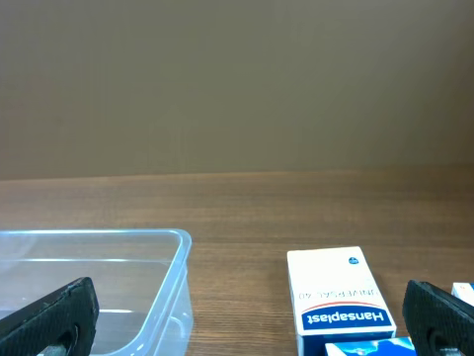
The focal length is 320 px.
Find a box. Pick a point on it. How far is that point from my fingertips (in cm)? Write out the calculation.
Where the fingertips would meet: at (258, 294), depth: about 9.5 cm
Box: at (339, 308), depth: about 27.8 cm
Forward = object depth - fingertip depth = 27.8 - 9.5 = 18.3 cm
Right of the fingertips: about 7.0 cm
Down from the fingertips: about 7.9 cm
Straight-line distance = sqrt(forward^2 + right^2 + down^2) = sqrt(18.3^2 + 7.0^2 + 7.9^2) = 21.1 cm
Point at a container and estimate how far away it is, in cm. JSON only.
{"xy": [8, 266], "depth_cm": 31.8}
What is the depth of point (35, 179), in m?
0.676
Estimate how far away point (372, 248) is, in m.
0.406
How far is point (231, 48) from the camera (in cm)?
54.0
